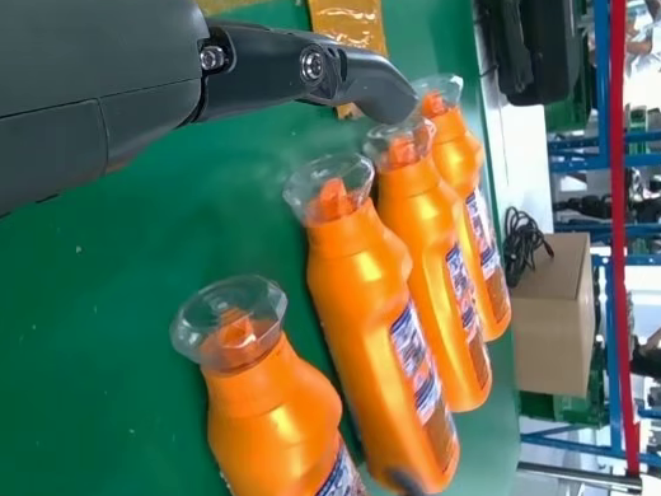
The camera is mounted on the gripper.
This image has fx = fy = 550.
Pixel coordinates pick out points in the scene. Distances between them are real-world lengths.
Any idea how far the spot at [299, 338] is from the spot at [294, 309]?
About 0.9 in.

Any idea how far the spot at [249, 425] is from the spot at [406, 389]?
About 6.2 in.

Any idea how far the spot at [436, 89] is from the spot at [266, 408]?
About 14.7 in.

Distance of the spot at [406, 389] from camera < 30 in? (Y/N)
Y.

